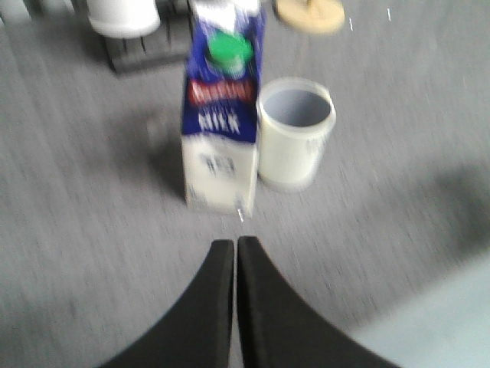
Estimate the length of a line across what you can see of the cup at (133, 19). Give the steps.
Actual size ≈ 9.4 cm
Edges: (89, 19), (159, 19)
Size in pixels = 159 - 89 = 70 px
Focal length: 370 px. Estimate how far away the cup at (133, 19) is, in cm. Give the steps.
Distance from the camera = focal length * actual size / size in pixels = 370 * 9.4 / 70 = 49.7 cm
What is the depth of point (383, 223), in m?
0.426
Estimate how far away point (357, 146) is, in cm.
50.1
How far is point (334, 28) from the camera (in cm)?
69.8
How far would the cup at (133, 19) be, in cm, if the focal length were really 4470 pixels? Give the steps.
Distance from the camera = focal length * actual size / size in pixels = 4470 * 9.4 / 70 = 600.3 cm
